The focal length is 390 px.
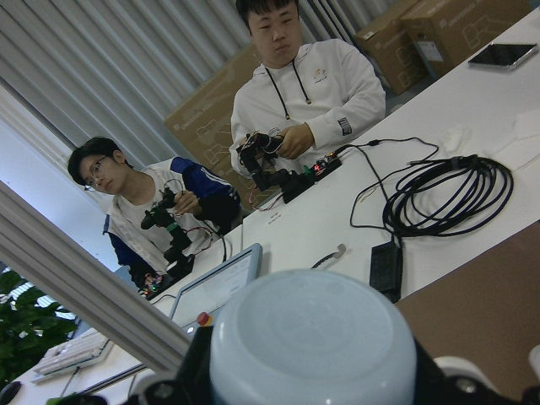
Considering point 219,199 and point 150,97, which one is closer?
point 219,199

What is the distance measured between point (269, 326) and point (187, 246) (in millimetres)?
1141

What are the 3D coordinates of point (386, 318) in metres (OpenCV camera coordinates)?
(0.034, 0.034, 0.116)

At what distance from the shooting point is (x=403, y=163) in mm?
904

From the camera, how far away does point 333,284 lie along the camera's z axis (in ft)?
0.429

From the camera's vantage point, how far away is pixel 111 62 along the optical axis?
305.5 centimetres

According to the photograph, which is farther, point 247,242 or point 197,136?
point 197,136

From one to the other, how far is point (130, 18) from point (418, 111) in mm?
2631

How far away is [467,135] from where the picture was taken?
821 millimetres

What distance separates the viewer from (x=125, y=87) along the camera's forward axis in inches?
123.69

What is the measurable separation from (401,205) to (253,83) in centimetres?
87.2

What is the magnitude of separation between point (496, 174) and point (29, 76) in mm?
3485

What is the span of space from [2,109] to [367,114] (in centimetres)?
313.0

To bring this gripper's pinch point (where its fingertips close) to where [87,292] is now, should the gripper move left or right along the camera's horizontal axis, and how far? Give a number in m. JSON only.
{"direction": "left", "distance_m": 0.227}

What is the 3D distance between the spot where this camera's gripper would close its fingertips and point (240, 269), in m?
0.816

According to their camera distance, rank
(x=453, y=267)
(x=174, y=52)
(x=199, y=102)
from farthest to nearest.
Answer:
(x=174, y=52), (x=199, y=102), (x=453, y=267)

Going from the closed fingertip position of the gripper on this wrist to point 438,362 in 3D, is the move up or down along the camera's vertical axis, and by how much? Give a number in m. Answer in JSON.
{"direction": "down", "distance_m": 0.114}

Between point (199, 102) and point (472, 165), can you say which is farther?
point (199, 102)

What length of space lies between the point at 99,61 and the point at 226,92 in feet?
3.668

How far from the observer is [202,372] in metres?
0.123

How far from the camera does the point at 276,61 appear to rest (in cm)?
135.6

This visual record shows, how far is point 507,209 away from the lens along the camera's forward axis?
0.626m

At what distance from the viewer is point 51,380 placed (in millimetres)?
1271

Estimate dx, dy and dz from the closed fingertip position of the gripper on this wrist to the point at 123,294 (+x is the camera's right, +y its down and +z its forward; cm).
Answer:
(-19.0, 5.3, 31.2)

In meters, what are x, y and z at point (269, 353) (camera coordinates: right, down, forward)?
(-0.001, 0.041, 0.107)

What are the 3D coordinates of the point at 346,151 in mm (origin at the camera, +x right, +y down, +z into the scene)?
(215, -147, 1130)

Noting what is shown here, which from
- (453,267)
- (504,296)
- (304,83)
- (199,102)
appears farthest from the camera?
(199,102)
